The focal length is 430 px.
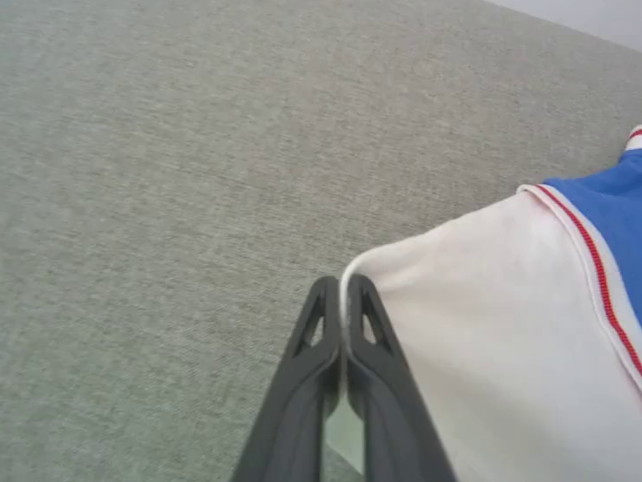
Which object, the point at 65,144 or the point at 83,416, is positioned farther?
the point at 65,144

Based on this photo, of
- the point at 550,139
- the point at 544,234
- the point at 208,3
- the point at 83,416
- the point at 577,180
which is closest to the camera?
the point at 83,416

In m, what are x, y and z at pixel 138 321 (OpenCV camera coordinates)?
(-0.062, 0.027, 0.152)

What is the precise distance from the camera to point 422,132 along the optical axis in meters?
0.206

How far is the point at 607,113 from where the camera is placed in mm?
235

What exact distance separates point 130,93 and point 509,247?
0.592ft

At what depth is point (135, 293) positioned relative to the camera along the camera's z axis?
0.511 ft

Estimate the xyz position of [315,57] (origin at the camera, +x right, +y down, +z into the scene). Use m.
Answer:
(-0.003, -0.100, 0.233)

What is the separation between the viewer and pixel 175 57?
0.222 meters

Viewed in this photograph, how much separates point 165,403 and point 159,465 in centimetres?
1.8

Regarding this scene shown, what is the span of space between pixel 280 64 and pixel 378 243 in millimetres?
118

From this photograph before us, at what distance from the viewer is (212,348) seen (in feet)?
0.487

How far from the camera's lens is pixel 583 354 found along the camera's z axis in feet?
0.459

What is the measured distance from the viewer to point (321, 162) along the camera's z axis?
0.189 meters

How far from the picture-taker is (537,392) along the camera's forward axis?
0.437 ft

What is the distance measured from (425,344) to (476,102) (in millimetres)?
149

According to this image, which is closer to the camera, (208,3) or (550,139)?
(550,139)

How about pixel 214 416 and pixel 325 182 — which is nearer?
pixel 214 416

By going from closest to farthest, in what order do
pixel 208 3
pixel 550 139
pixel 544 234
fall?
pixel 544 234 < pixel 550 139 < pixel 208 3

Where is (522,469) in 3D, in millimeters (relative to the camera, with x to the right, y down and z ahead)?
(59, 68, 124)

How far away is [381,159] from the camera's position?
0.635ft

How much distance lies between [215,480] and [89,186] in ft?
0.388

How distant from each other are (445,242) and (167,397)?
0.350ft
